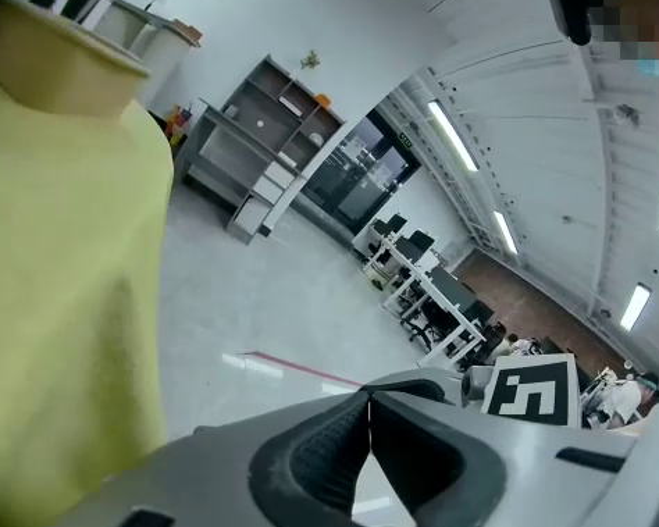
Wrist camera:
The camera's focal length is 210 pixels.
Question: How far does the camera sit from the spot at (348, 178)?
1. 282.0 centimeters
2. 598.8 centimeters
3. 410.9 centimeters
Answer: 3

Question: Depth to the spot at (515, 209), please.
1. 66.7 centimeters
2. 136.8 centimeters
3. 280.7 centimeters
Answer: 3

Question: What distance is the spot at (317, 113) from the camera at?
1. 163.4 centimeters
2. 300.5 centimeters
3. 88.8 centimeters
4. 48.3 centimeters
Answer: 1

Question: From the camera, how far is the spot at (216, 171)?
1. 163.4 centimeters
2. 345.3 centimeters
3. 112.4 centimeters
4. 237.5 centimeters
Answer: 1

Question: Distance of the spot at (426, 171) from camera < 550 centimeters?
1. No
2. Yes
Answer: 2

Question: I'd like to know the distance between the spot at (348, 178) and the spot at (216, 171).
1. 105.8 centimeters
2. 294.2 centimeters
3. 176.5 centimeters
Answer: 2

